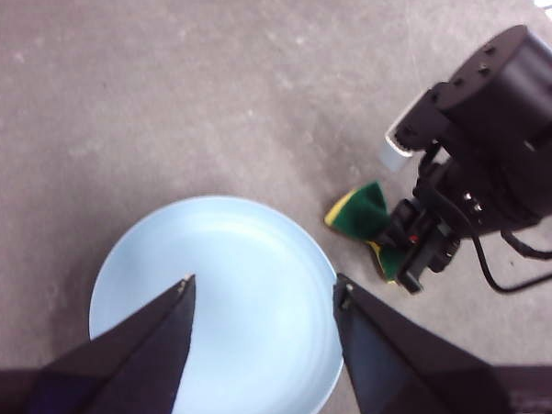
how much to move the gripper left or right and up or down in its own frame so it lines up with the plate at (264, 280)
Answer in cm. You'd move 0.1 centimetres to the left and 12.1 centimetres down.
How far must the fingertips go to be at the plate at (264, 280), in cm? About 24.0 centimetres straight-line.
